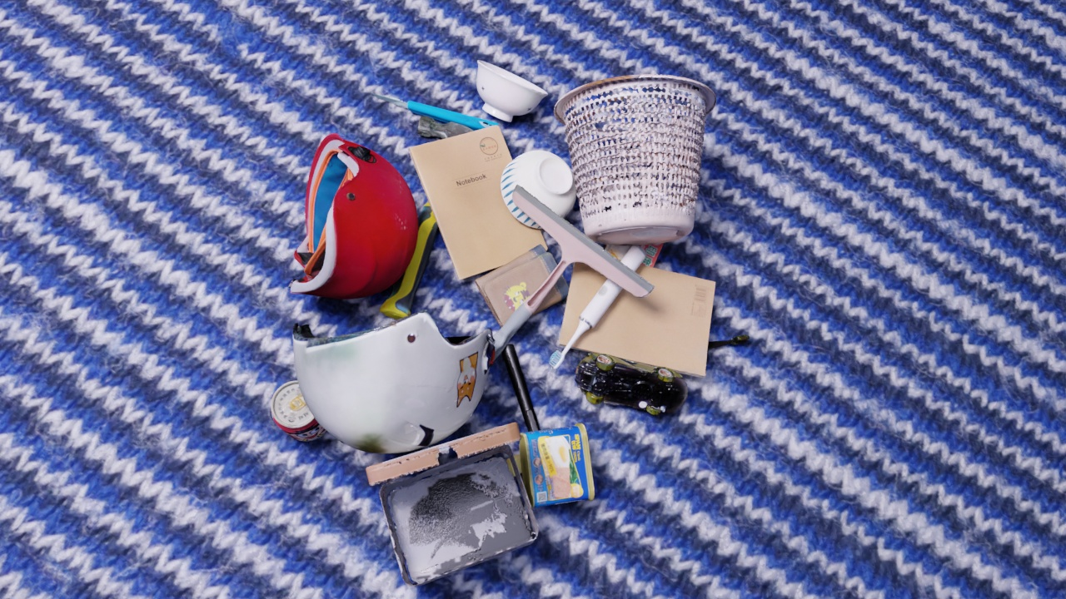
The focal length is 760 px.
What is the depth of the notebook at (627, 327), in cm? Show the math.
Edge pixels: (567, 297), (710, 330)
Real size parallel to the image plane ≈ 21.0 cm
Apparent size = √((710 - 567)² + (330 - 297)²) = 147 px
Distance from the camera = focal length · real size / apparent size = 760 · 21.0 / 147 = 108.6 cm
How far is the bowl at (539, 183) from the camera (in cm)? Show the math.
Edge pixels: (538, 149), (538, 228)
Real size parallel to the image plane ≈ 11.7 cm
Apparent size = 228 - 149 = 79 px
Distance from the camera = focal length · real size / apparent size = 760 · 11.7 / 79 = 112.6 cm
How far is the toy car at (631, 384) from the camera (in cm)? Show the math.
Edge pixels: (575, 375), (687, 395)
Real size parallel to the image plane ≈ 15.8 cm
Apparent size = √((687 - 575)² + (395 - 375)²) = 114 px
Distance from the camera = focal length · real size / apparent size = 760 · 15.8 / 114 = 105.3 cm
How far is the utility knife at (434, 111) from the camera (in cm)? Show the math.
Edge pixels: (372, 94), (497, 125)
Real size parallel to the image plane ≈ 20.0 cm
Apparent size = √((497 - 372)² + (125 - 94)²) = 129 px
Distance from the camera = focal length · real size / apparent size = 760 · 20.0 / 129 = 117.8 cm
